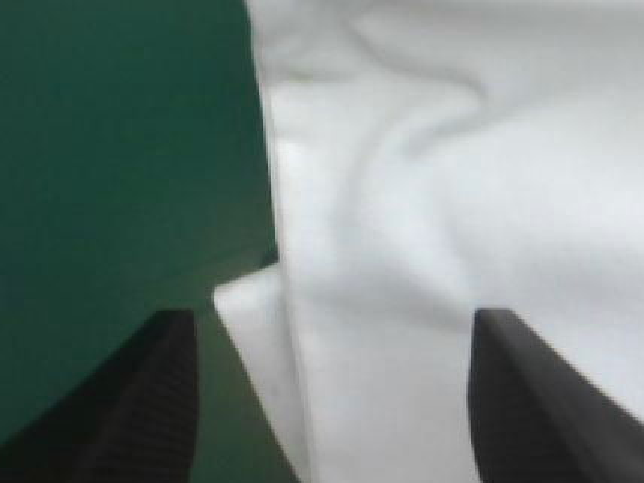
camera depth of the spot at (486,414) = 11.0 cm
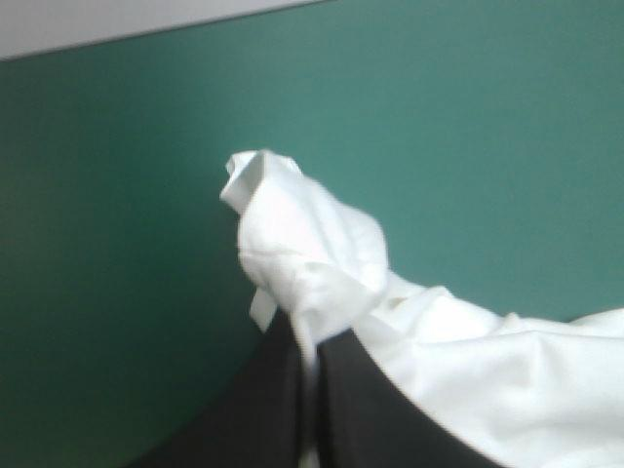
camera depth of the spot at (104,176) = 25.3 cm
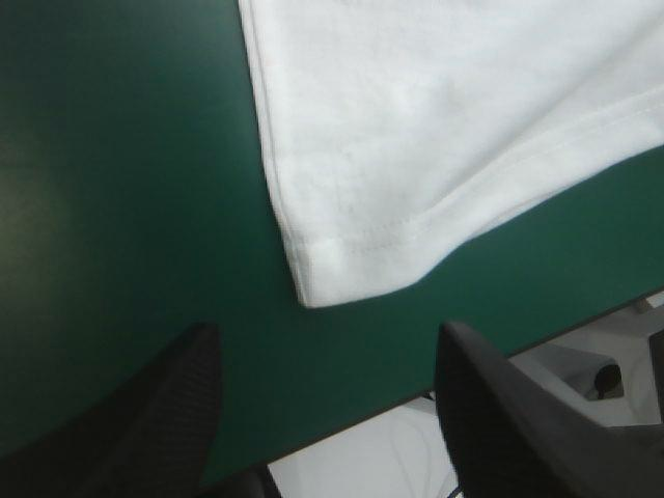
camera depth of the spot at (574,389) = 39.2 cm
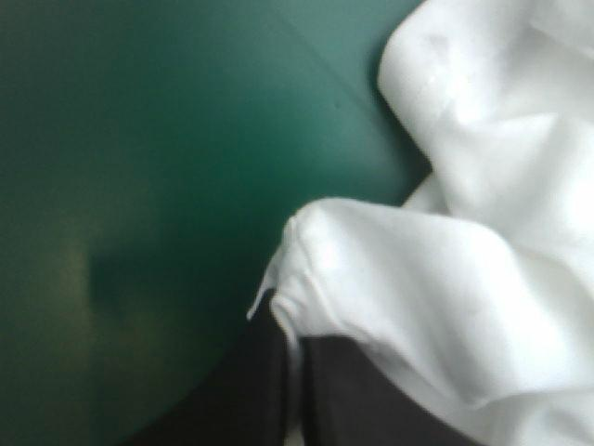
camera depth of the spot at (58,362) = 12.4 cm
